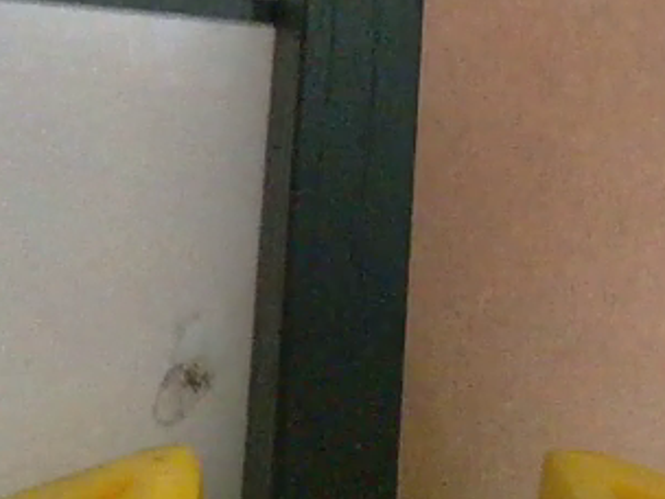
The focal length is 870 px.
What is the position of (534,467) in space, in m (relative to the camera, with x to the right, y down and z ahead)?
(0.028, 0.030, 0.120)

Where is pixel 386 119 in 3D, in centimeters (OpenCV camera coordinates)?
(0.7, -1.6, 10.5)

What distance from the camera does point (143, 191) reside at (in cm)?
10.7

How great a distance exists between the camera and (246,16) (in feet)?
0.365

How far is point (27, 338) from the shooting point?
0.340 ft

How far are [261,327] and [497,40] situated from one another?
0.169ft

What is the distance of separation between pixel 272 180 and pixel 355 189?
11mm

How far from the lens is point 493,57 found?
0.119 meters

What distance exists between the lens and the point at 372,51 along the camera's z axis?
0.342ft

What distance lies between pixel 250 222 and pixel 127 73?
2.4 cm

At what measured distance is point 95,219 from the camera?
0.106 m

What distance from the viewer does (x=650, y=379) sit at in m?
0.125

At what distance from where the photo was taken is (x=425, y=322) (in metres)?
0.116

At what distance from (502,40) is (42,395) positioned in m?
0.076

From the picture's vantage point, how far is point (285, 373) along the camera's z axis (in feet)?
0.330

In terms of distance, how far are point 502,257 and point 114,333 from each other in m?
0.052

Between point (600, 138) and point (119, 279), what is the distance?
70 mm

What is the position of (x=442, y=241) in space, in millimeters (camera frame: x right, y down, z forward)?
(15, -1, 116)
